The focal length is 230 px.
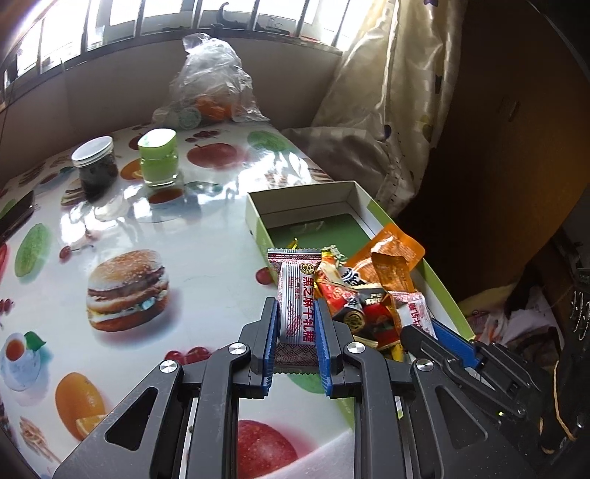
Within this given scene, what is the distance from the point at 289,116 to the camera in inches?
23.78

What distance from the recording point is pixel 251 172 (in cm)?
31.2

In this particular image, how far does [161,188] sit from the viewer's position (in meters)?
0.26

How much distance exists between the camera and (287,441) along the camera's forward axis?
123mm

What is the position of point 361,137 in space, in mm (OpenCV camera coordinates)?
(186, -299, 544)

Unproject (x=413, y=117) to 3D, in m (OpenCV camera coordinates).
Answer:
(0.323, -0.348, 0.471)

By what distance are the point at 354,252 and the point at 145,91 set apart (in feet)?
1.83

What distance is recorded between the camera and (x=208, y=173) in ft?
0.96

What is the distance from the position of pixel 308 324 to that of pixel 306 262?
0.126ft

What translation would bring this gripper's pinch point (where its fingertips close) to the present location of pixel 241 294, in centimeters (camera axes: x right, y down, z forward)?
(-4.5, 0.7, 6.3)

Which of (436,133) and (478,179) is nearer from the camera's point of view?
(436,133)

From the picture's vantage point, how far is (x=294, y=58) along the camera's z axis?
1.539ft

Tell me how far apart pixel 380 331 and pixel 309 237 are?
128 mm

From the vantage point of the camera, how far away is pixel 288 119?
0.61 metres

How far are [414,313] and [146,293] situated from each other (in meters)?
0.22

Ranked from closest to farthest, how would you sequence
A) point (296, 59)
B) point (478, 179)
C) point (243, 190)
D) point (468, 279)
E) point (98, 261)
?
point (98, 261)
point (243, 190)
point (296, 59)
point (478, 179)
point (468, 279)

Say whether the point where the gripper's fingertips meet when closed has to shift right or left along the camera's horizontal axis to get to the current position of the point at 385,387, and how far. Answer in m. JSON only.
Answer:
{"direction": "right", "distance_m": 0.029}

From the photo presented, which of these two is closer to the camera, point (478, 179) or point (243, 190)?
point (243, 190)

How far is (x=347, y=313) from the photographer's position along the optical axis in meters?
0.14

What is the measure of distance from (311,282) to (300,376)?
90mm

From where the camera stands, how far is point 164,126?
1.174 ft

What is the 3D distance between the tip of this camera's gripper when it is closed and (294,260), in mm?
27

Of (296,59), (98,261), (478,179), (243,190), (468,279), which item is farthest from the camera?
(468,279)

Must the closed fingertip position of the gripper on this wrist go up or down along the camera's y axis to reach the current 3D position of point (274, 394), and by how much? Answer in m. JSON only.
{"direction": "down", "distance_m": 0.077}

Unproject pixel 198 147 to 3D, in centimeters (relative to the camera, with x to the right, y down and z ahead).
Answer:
(-16.1, -17.1, 33.6)

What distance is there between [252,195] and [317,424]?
22.3 centimetres
